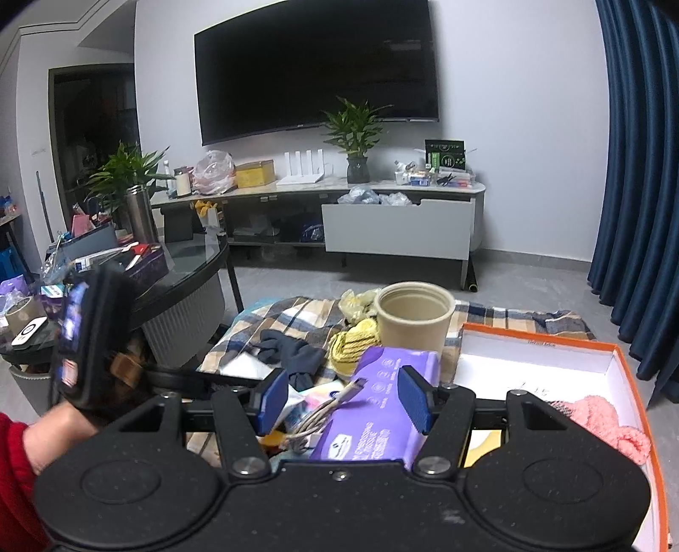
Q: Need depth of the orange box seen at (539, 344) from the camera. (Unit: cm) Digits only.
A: 35.0
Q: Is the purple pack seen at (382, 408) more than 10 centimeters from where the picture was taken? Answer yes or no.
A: Yes
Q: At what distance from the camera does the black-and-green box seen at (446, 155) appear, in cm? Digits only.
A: 134.9
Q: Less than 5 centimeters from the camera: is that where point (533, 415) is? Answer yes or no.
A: No
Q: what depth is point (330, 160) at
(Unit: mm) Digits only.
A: 1623
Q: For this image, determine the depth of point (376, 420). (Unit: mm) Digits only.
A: 209
